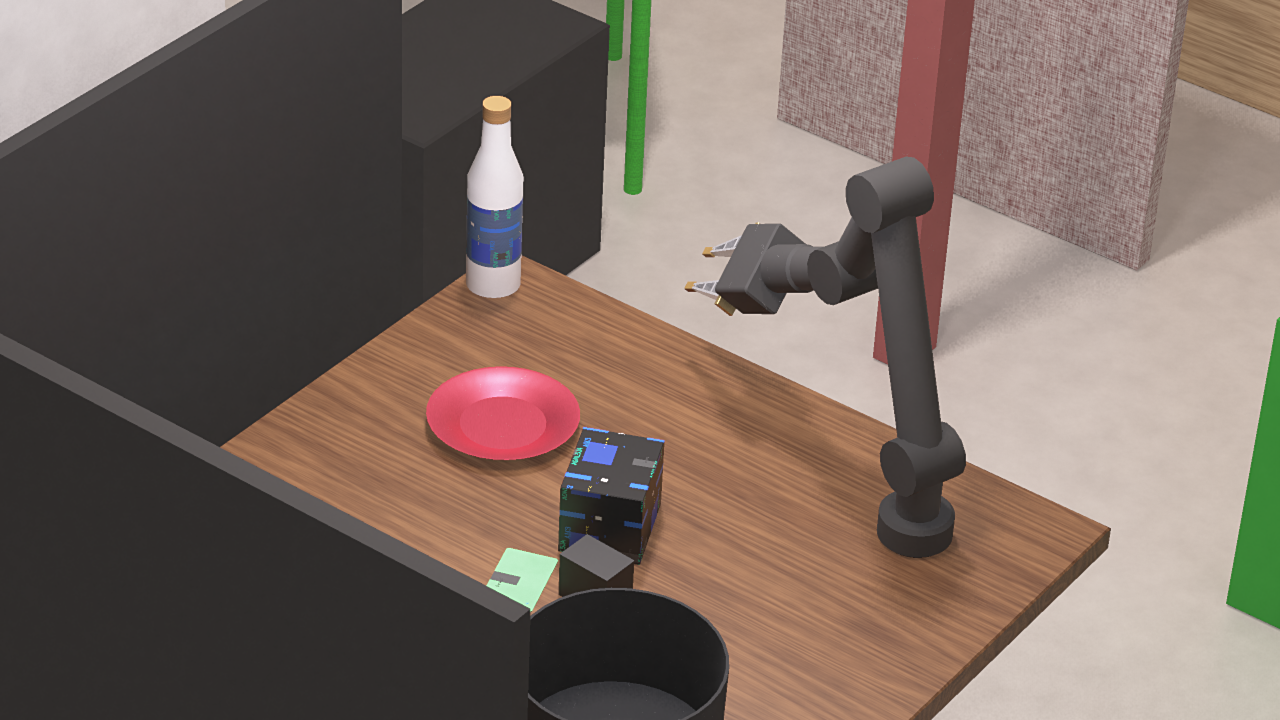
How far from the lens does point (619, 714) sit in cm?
340.4

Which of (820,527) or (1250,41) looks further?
(1250,41)

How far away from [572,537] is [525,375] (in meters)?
0.28

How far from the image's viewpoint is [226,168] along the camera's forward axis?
380.6cm

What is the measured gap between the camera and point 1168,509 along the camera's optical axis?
487.1 centimetres

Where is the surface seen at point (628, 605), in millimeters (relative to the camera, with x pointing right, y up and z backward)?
(-11, -230, -3388)

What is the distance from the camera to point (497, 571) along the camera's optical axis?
11.714ft

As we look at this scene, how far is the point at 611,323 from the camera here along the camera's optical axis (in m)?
3.92

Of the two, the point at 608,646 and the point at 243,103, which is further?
the point at 243,103

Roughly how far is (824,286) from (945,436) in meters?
0.20

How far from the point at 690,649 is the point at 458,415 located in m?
0.50

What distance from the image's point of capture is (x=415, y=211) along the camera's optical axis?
487.0 cm

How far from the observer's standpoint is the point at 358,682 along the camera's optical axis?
2819 mm

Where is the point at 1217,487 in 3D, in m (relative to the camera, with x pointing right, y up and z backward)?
(0.783, -0.173, -4.914)

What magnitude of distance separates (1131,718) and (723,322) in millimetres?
956

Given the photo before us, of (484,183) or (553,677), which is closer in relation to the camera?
(553,677)

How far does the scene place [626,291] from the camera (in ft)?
17.15
